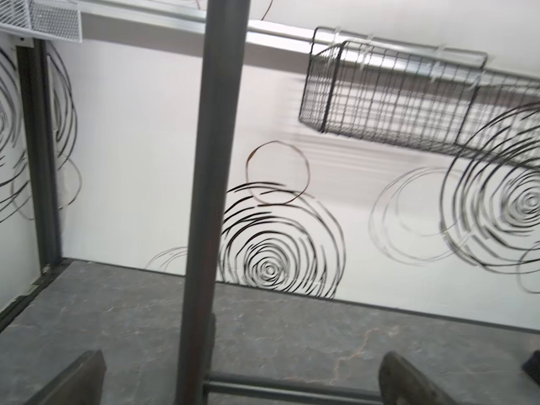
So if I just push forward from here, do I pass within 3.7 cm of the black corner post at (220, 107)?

nope

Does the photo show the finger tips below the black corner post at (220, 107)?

yep

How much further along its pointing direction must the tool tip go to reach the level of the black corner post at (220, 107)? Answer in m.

0.10

